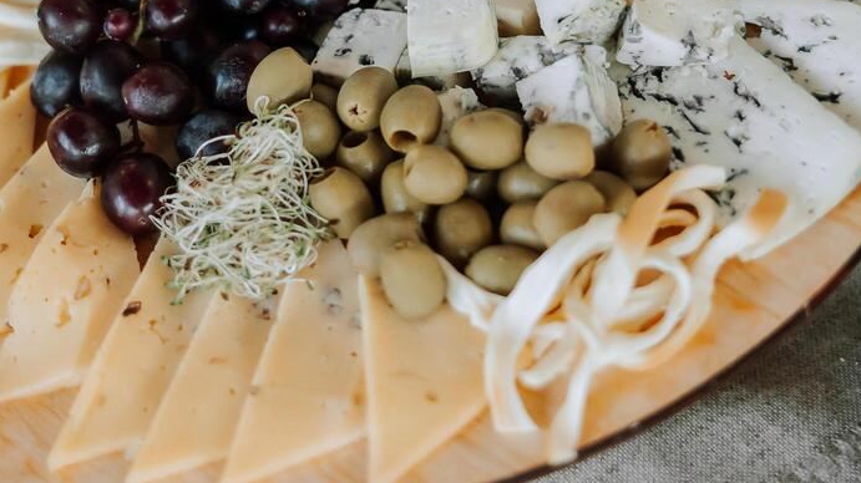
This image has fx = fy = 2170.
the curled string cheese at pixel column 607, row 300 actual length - 10.2 centimeters
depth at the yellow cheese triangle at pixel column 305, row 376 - 63.0 centimeters
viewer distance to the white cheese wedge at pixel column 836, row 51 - 67.0 centimeters
